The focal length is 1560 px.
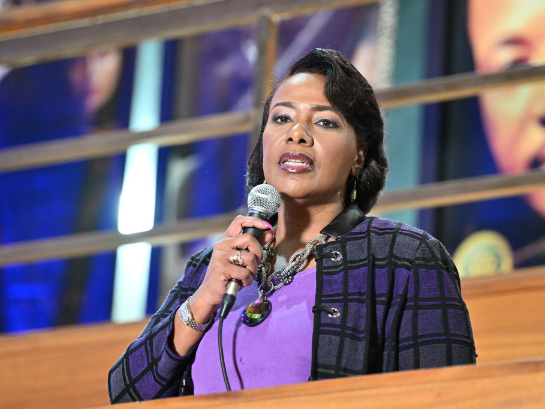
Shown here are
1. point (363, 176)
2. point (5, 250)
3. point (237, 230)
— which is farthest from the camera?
point (5, 250)

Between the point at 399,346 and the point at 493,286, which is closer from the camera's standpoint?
the point at 399,346

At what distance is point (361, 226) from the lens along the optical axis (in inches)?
133

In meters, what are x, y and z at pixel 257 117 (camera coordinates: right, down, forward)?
(-0.05, -0.30, 5.34)

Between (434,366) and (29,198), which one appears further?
(29,198)

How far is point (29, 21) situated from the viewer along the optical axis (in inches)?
249

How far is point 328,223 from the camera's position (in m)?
3.46

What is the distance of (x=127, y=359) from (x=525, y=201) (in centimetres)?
480

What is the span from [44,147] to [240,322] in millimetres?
3046

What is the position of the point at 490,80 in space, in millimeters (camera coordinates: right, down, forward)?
(704, -401, 5031)

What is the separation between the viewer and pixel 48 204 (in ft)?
32.6

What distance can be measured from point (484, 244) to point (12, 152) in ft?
8.93

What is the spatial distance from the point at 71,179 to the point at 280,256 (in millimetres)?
6553

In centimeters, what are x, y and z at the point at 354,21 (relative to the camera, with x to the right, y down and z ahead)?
(46, -103, 880)

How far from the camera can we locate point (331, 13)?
901cm

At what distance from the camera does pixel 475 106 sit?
8219 millimetres

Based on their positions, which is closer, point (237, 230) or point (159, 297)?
point (237, 230)

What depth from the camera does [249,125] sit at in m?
5.45

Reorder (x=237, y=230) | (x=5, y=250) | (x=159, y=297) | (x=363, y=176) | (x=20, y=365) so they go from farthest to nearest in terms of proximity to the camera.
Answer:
(x=159, y=297), (x=5, y=250), (x=20, y=365), (x=363, y=176), (x=237, y=230)

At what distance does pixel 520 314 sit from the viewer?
4117mm

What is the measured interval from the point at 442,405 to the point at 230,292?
954 mm

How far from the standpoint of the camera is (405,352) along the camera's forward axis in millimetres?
2963

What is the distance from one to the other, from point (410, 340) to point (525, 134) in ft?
17.0
